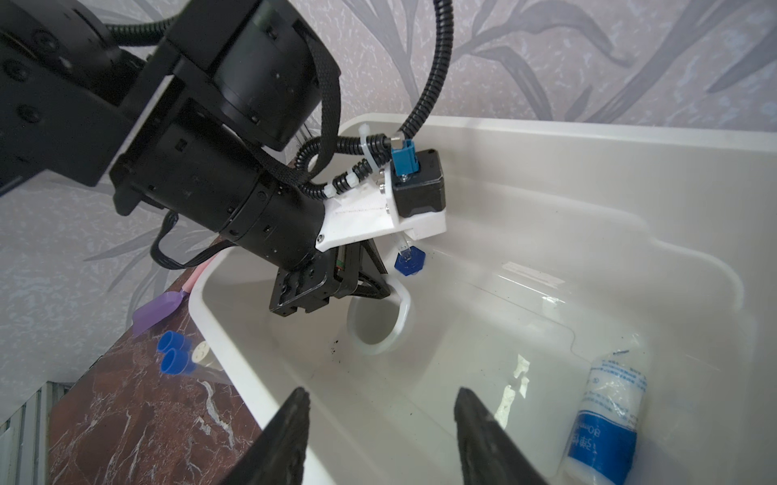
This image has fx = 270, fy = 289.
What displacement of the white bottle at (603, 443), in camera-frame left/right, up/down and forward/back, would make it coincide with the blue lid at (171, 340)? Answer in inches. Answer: left by 12.4, up by 2.3, forward by 0.9
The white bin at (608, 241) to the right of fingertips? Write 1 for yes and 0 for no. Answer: 1
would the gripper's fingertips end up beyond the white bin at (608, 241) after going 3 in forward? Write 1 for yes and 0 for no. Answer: 0
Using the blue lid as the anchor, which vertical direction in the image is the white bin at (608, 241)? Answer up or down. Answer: up
